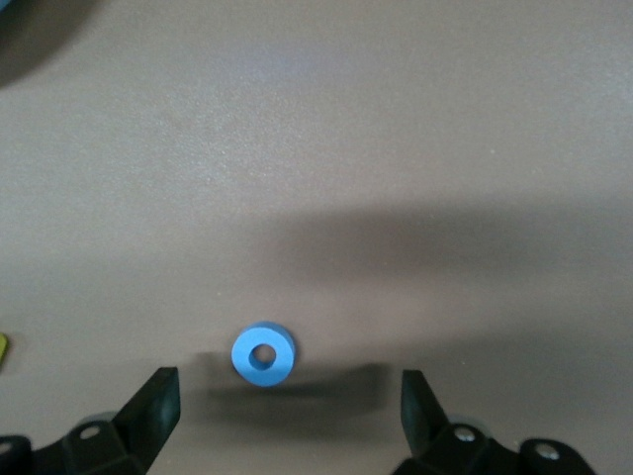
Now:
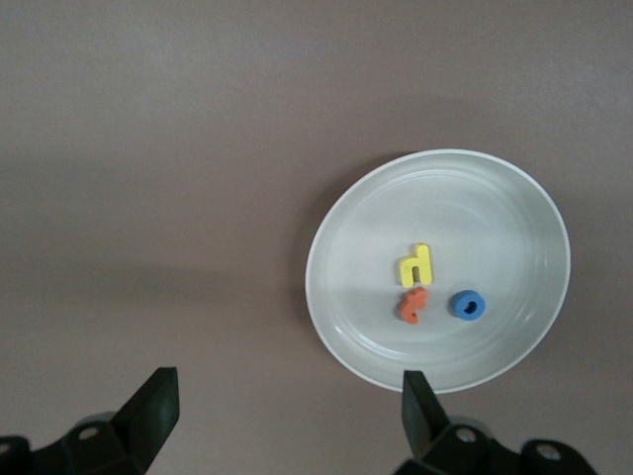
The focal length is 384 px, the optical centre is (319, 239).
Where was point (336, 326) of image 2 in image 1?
out of view
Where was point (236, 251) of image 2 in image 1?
out of view
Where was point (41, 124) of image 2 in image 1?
[384, 246]
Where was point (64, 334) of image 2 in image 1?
out of view
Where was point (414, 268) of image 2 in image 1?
out of view
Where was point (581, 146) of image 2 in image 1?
out of view
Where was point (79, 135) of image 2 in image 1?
[458, 252]
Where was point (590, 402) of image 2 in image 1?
out of view
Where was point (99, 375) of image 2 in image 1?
out of view
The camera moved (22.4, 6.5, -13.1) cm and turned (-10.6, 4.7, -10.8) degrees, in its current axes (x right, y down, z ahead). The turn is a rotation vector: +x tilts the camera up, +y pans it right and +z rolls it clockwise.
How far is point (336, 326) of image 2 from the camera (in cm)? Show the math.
Same point in image 1: out of view, so can't triangulate
Depth by eye ≈ 31.6 cm
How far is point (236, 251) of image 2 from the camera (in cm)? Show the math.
Same point in image 1: out of view, so can't triangulate
Depth by eye ≈ 31.1 cm
